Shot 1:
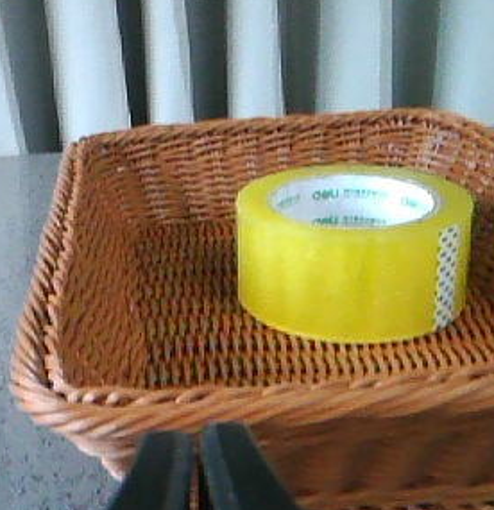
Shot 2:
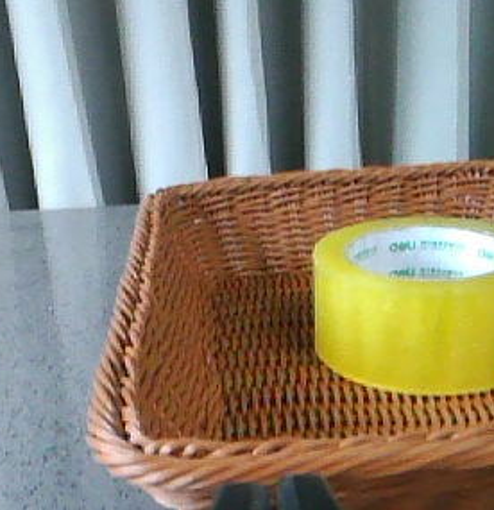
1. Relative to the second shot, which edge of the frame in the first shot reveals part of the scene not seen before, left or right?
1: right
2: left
1
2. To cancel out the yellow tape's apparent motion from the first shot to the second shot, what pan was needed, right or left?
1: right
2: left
1
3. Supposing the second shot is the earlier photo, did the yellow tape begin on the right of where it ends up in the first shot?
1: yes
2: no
1
